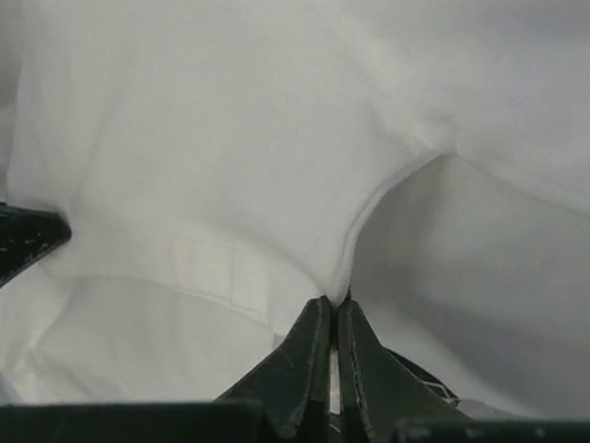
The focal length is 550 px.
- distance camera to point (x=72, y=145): 23.3 cm
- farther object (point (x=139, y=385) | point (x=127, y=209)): point (x=139, y=385)
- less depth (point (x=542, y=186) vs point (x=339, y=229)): point (x=542, y=186)
